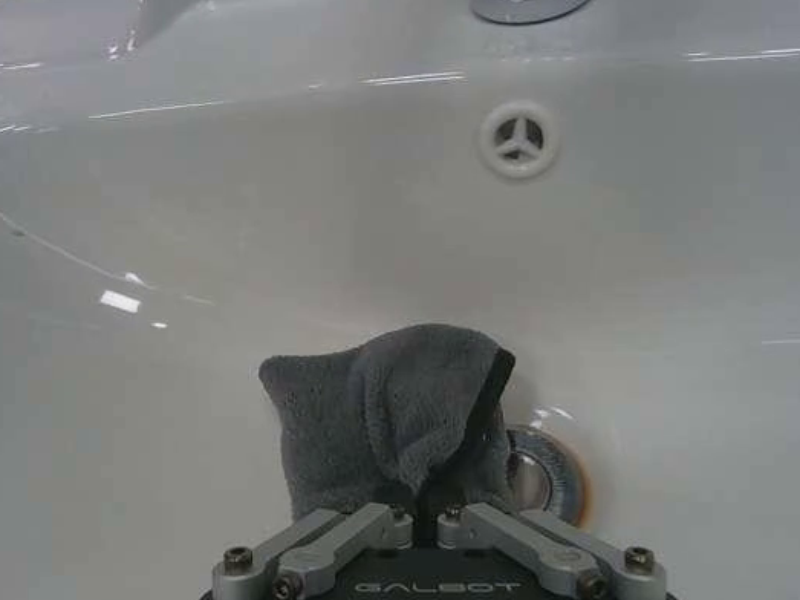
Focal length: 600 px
The photo places the round drain seen at (x=519, y=133) at a depth of 0.215 metres.
The width across the round drain seen at (x=519, y=133) works out to 0.028 metres.
